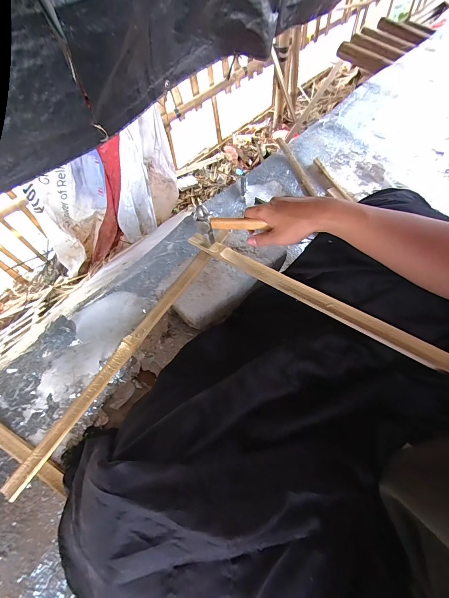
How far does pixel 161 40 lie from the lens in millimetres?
827

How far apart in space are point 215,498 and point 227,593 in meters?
0.081

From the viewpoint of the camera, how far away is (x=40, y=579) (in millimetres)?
406

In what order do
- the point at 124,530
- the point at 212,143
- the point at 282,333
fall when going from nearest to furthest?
the point at 124,530, the point at 282,333, the point at 212,143

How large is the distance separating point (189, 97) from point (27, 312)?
1127 millimetres

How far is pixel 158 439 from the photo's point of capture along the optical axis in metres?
0.301

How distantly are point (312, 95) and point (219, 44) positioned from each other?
2.689ft

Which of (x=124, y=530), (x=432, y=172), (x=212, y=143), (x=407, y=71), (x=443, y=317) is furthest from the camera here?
(x=212, y=143)

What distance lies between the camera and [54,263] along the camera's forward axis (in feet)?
4.113

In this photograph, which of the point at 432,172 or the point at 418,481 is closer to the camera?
the point at 418,481

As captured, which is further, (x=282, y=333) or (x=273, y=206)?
(x=282, y=333)

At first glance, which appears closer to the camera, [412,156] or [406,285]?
[406,285]

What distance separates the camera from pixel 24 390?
50.3 centimetres

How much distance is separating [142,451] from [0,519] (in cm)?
34.2

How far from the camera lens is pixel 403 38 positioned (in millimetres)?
955

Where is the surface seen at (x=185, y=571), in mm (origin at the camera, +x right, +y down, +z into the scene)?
(-36, 249, 257)

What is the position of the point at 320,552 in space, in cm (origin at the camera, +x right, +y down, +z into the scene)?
(9.5, 25.2, 27.9)

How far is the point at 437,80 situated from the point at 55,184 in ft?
4.006

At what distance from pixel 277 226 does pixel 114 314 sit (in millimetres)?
385

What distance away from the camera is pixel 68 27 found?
1.878ft

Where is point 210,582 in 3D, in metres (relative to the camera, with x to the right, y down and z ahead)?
(-0.013, 0.258, 0.256)

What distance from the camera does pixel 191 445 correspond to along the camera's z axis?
0.292m

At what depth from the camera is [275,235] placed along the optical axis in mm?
424
